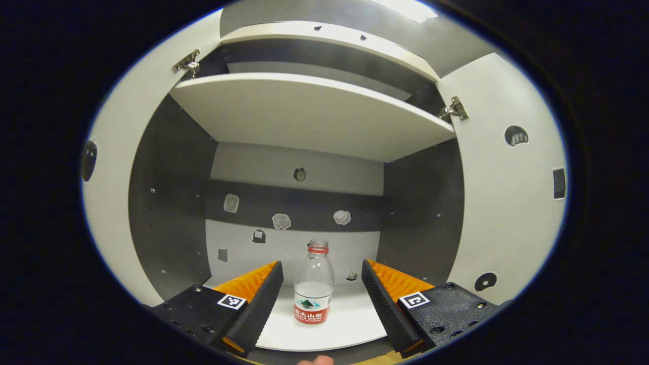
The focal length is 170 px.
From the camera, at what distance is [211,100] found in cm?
18.4

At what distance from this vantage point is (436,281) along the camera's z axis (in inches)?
7.97

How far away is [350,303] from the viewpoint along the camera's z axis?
30.6 centimetres

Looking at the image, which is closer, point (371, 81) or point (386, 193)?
point (371, 81)

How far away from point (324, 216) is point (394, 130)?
29.1 centimetres

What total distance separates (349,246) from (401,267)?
6.47 inches

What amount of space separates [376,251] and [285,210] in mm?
309

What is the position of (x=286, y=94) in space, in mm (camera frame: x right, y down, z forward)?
(-51, -145, 191)

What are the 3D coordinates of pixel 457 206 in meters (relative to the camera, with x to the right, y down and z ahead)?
(0.235, 0.043, 0.211)

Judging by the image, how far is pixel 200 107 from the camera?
194 mm

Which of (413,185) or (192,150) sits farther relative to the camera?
(413,185)

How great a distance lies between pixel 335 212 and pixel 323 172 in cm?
12.7

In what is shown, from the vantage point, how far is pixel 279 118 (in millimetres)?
263

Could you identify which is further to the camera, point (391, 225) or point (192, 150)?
point (391, 225)

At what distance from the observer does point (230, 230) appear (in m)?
0.358

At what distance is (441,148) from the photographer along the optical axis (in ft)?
0.862

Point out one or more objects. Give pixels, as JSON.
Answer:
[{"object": "cabinet shelf", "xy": [350, 324]}]

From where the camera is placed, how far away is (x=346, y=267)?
419 millimetres
